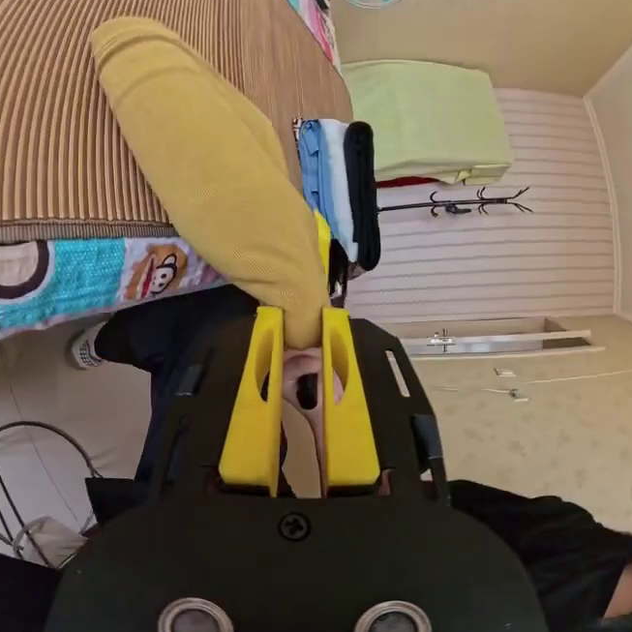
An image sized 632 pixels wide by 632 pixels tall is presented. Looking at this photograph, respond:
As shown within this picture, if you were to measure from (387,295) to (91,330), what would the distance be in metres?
2.623

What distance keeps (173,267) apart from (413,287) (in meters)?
2.690

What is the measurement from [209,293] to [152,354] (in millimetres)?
151

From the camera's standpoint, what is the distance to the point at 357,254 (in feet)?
2.266

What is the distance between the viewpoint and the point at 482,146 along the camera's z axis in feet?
5.756

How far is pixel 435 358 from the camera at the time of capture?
1.858 meters

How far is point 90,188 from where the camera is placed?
160mm

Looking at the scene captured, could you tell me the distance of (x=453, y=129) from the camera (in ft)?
5.741

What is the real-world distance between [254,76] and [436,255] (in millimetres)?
2479

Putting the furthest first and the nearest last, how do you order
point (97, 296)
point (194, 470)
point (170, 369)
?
point (170, 369) > point (97, 296) > point (194, 470)

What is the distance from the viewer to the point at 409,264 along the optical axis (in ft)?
8.636

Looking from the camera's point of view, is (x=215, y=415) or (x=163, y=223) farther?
(x=163, y=223)

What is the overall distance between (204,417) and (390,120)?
2444 millimetres

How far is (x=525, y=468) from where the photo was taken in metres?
0.663

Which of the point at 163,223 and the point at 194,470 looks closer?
the point at 194,470

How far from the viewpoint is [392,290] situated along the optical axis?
279.1 centimetres

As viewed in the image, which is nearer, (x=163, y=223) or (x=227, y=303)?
(x=163, y=223)

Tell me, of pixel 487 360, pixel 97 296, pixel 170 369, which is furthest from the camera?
pixel 487 360

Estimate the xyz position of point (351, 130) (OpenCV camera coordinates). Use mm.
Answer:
(90, -450, 575)

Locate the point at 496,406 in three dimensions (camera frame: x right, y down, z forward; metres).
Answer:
(0.862, 0.427, 1.110)

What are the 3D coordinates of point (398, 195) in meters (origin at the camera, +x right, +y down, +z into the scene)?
(0.793, -1.151, 2.412)

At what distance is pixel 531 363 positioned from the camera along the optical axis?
147.4 cm

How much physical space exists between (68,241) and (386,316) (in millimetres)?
2896
